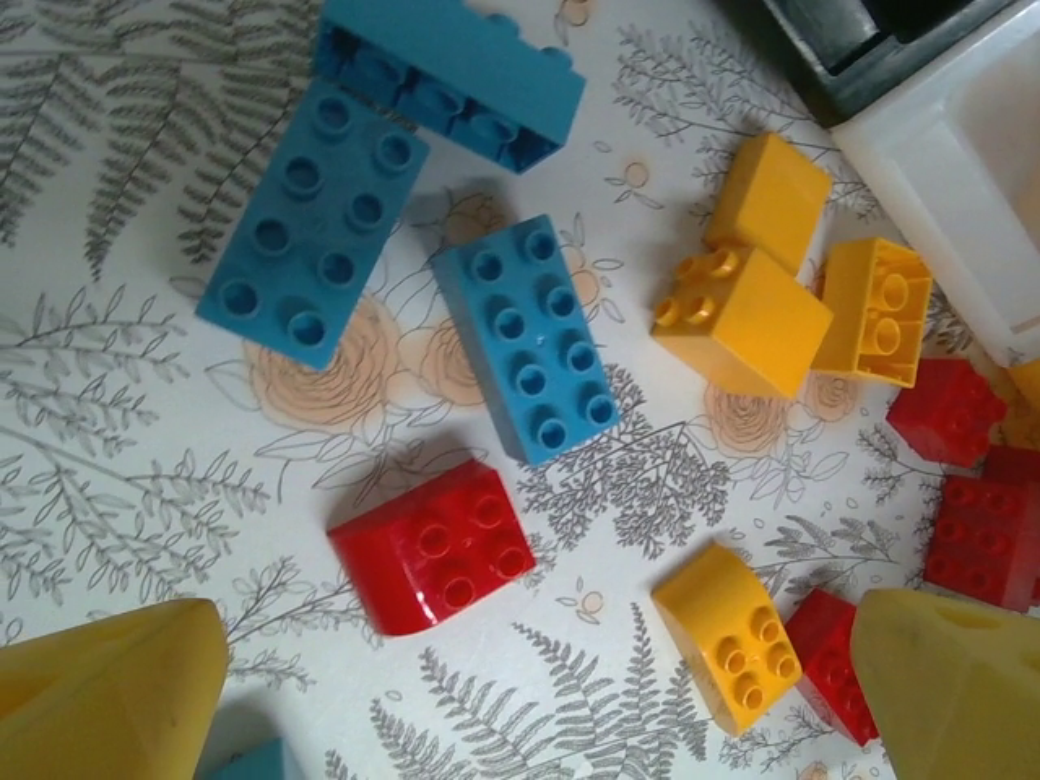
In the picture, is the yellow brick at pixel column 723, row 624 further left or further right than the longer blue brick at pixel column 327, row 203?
right
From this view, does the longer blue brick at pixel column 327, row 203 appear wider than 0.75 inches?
Yes
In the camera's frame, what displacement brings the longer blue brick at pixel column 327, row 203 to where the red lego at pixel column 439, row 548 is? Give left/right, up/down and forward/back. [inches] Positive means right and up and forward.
[1.0, -3.4, 0.5]
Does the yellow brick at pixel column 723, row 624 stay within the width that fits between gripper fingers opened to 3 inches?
Yes
